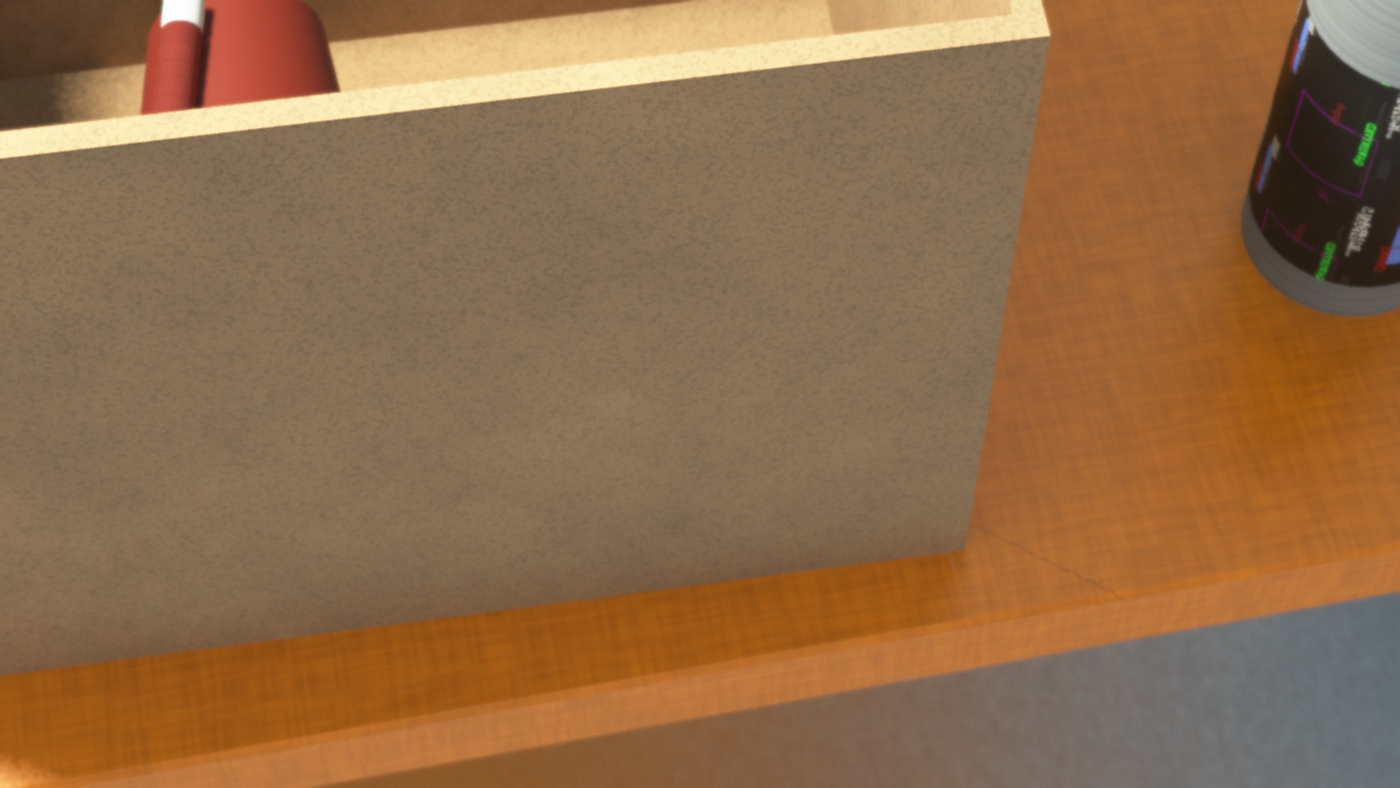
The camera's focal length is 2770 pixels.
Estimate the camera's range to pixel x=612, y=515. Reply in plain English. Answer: 69.7 centimetres from the camera.
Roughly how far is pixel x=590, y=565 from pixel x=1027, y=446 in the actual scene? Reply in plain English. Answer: approx 12.8 centimetres
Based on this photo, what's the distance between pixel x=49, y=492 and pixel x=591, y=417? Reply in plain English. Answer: roughly 12.8 centimetres
